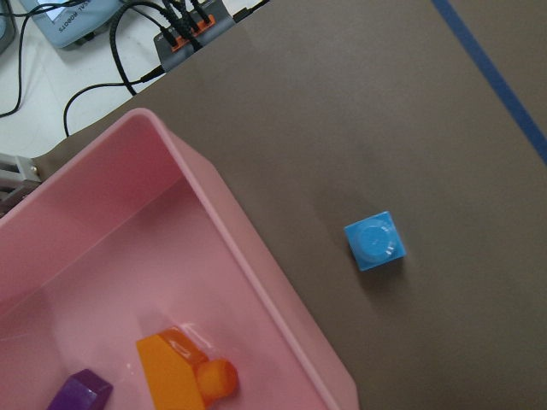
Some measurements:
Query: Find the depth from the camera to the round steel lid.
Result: round steel lid not visible
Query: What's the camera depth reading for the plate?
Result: not in view
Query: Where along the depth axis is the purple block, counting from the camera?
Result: approx. 31.6 cm
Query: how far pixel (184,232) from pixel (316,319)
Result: approx. 13.0 cm
